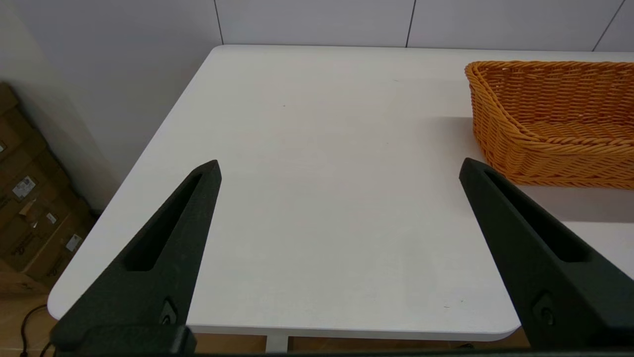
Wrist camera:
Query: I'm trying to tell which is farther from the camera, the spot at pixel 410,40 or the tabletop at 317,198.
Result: the spot at pixel 410,40
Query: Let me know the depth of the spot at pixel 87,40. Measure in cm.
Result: 66.6 centimeters
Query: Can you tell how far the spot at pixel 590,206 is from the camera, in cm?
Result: 38.0 centimeters
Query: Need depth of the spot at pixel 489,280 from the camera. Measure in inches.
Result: 12.1 inches
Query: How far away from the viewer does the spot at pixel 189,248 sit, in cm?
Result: 8.9 centimeters
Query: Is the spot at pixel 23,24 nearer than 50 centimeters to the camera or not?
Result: nope
